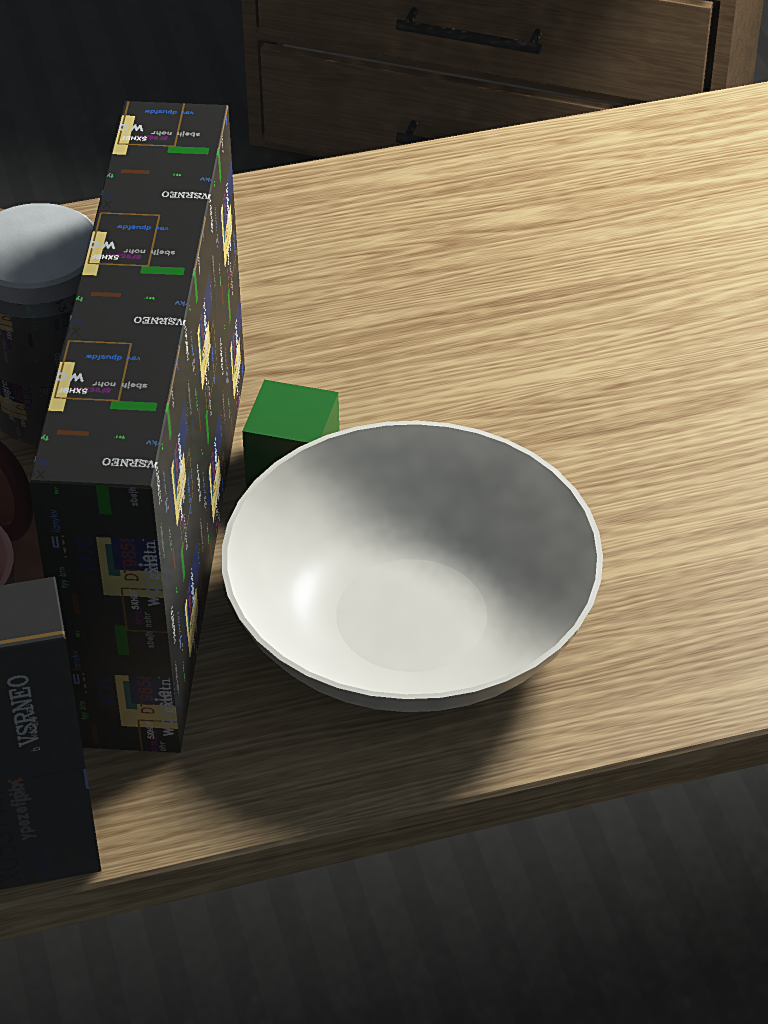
How far is the surface at 260,620 from the cube at 285,423, in feet? Answer in JSON. -> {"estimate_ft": 0.4}
Judging from the image, how far is the box at 144,425 from the surface at 117,613, in feet? Answer in JSON. -> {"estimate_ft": 0.3}
Which is the more distant of the bowl at 412,564 and the box at 144,425? Answer in JSON. -> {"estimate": "bowl"}
